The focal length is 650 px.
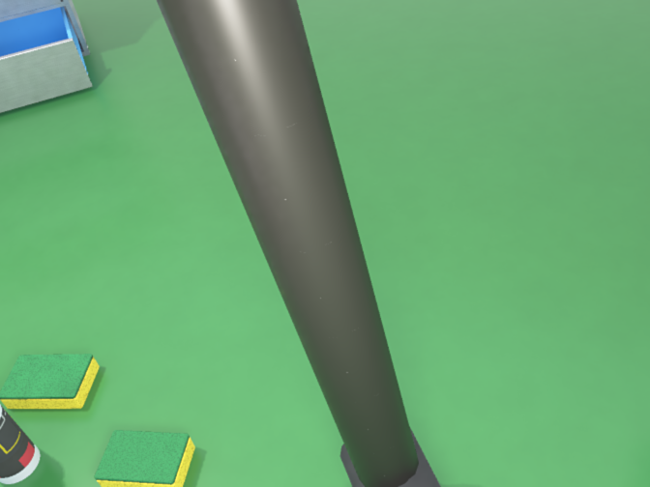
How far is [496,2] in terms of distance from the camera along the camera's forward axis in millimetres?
1617

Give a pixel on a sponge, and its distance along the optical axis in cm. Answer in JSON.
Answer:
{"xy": [145, 459], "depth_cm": 77.8}

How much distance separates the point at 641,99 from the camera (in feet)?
4.048

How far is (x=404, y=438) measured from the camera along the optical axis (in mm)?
565

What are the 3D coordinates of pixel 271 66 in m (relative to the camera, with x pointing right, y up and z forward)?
(-0.024, 0.081, 0.300)

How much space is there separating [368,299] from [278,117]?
0.534 feet

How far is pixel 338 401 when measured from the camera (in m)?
0.502

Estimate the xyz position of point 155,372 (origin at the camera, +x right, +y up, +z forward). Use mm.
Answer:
(-232, -177, 910)

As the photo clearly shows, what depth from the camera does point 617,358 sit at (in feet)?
2.693

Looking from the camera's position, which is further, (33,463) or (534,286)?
(534,286)

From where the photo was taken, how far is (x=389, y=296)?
95.3cm

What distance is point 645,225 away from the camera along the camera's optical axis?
0.986 m

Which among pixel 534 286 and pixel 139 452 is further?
pixel 534 286

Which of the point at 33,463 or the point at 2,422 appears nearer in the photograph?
the point at 2,422

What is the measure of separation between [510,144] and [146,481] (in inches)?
32.51

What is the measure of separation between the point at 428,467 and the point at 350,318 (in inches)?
10.99

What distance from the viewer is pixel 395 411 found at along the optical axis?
0.530 meters

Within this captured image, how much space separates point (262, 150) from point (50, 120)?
1278 mm
